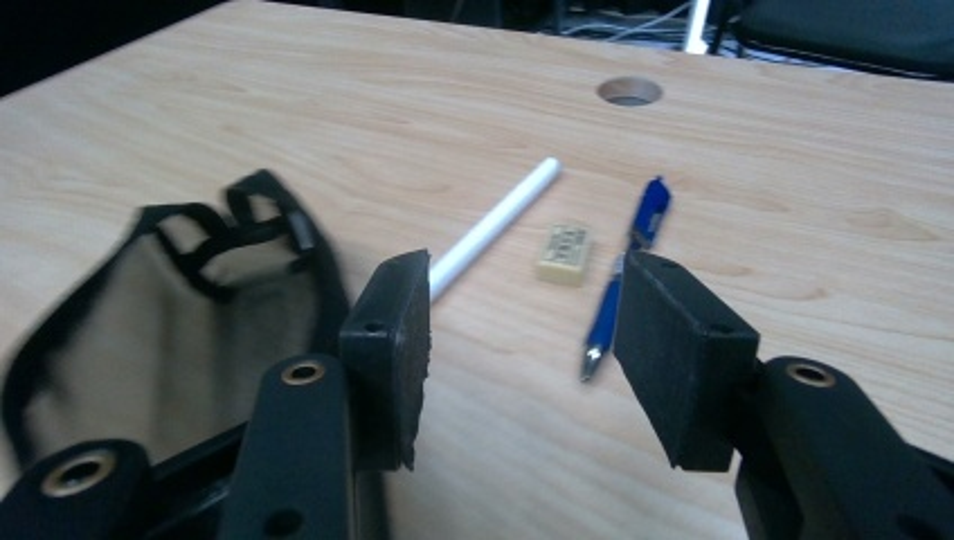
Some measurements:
Query: Compute the norm of the vector from the small pale rectangular eraser at 561,264 to the long white stick at 482,235. Round it.
Result: 5 centimetres
Query: What would you say the width of the small pale rectangular eraser is? Round it.
Result: 2 centimetres, roughly.
Query: Tell me how far into the scene the long white stick sits, measured from the camera. Round it.
Result: Approximately 26 centimetres.
Query: How much distance separates the camera from the small pale rectangular eraser? Round it.
Result: About 24 centimetres from the camera.
